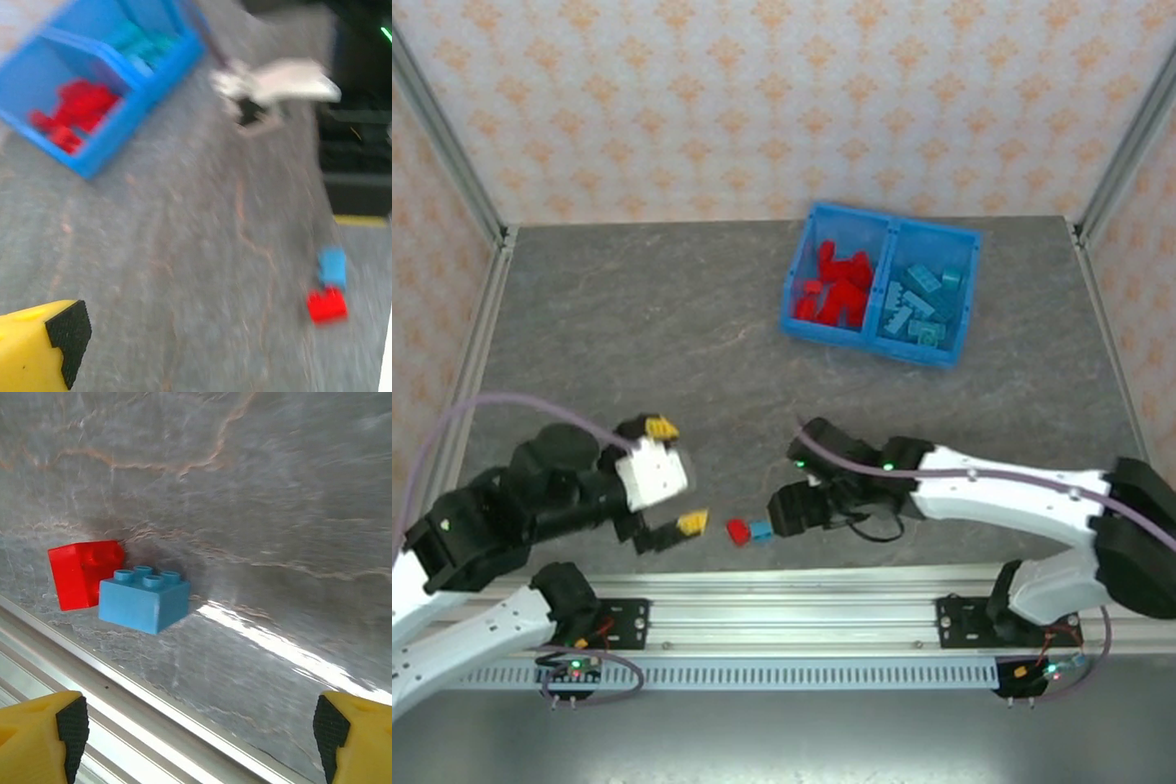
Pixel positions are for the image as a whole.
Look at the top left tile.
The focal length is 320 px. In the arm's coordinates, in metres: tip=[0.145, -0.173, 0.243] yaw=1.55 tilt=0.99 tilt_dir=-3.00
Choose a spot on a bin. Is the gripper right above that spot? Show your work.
Bin: pixel (88, 159)
Where the gripper would land: (312, 358)
Error right in the picture ≈ -0.272 m
Error up in the picture ≈ 0.247 m
Picture right, in the arm's axes = (cos(yaw), sin(yaw)) = (cos(1.55), sin(1.55)) = (0.021, 1.000)
Picture up, in the arm's axes = (-sin(yaw), cos(yaw)) = (-1.000, 0.021)
Move = error right * picture right + error up * picture up = -0.272 * (0.021, 1.000) + 0.247 * (-1.000, 0.021) = (-0.253, -0.267) m
New position = tip + move = (0.145, -0.173) + (-0.253, -0.267) = (-0.108, -0.440) m
Distance to move = sqrt((-0.253)^2 + (-0.267)^2) = 0.368 m
Lined up (within 0.02 m)? 0.368 >= 0.02, so no
